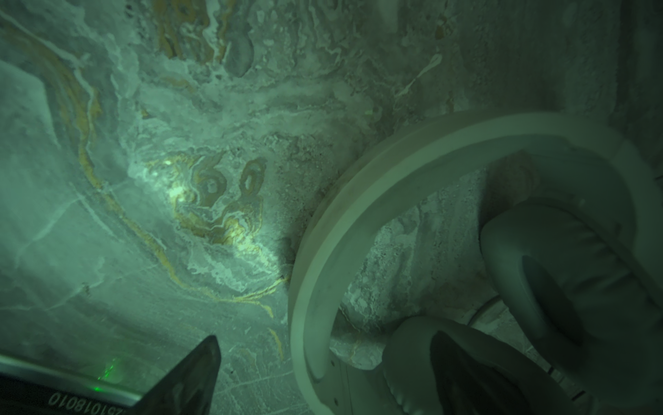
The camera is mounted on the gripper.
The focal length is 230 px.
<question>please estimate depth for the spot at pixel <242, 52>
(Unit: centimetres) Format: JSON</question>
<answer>{"answer_cm": 9.5}</answer>
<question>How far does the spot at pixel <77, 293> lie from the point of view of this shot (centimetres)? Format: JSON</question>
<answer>{"answer_cm": 11.2}</answer>
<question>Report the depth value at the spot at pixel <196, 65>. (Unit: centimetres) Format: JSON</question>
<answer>{"answer_cm": 9.3}</answer>
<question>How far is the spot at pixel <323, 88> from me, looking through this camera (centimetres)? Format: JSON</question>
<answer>{"answer_cm": 10.8}</answer>
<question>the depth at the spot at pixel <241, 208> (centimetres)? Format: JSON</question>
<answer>{"answer_cm": 11.8}</answer>
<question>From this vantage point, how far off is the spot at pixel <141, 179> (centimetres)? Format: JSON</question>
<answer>{"answer_cm": 10.2}</answer>
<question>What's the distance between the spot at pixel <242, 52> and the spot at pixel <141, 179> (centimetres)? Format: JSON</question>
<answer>{"answer_cm": 6.7}</answer>
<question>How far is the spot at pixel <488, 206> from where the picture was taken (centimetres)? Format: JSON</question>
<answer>{"answer_cm": 16.7}</answer>
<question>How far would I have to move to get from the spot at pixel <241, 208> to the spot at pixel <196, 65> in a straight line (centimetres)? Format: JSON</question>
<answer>{"answer_cm": 5.9}</answer>
